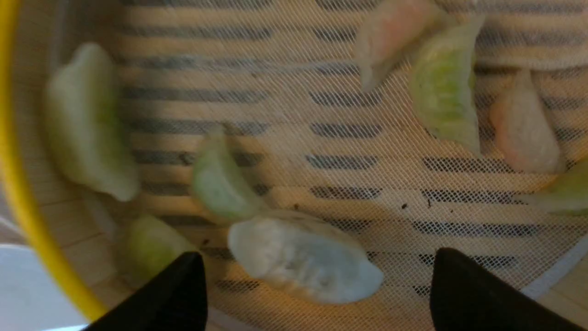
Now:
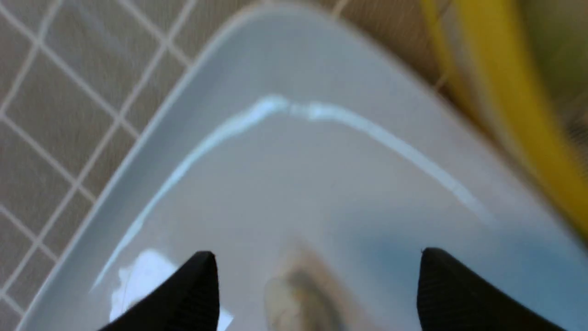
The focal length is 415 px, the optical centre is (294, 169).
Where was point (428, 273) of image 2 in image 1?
on the gripper
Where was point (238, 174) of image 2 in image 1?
out of view
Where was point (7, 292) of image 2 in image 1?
out of view
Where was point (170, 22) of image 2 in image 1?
out of view
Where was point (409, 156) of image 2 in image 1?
out of view
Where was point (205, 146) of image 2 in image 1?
out of view
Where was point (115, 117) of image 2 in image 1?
out of view
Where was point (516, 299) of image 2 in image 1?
on the gripper
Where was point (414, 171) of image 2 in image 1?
out of view
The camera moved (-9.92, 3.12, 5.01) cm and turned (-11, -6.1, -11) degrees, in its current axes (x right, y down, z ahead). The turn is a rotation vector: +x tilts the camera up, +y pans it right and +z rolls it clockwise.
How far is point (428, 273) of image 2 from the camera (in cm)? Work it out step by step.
In image 1: it moves with the camera, so can't triangulate
Estimated depth ≈ 11.9 cm
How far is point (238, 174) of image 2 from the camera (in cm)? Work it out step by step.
In image 1: out of view, so can't triangulate
Estimated depth ≈ 16.8 cm
